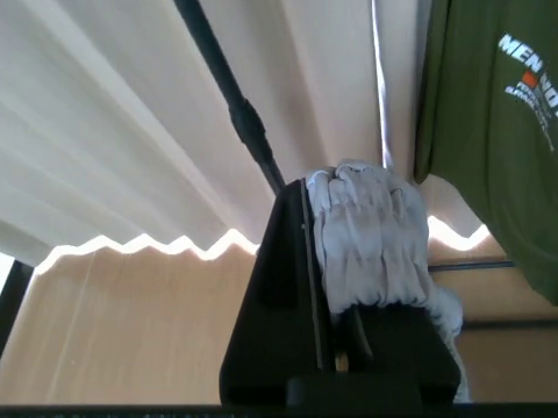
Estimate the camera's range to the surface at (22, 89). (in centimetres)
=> 66
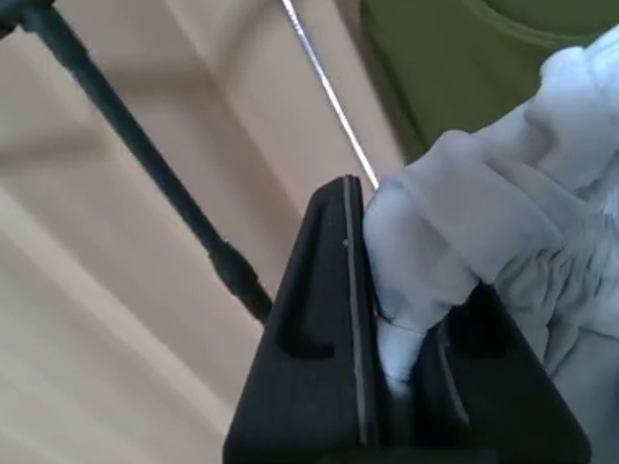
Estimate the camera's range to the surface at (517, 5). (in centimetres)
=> 34
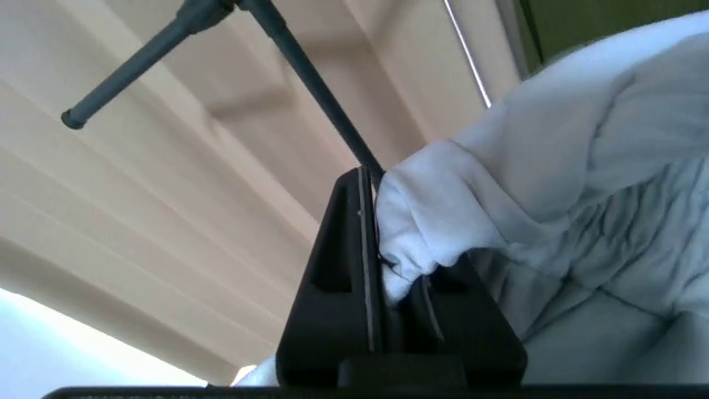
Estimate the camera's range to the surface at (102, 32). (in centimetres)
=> 50
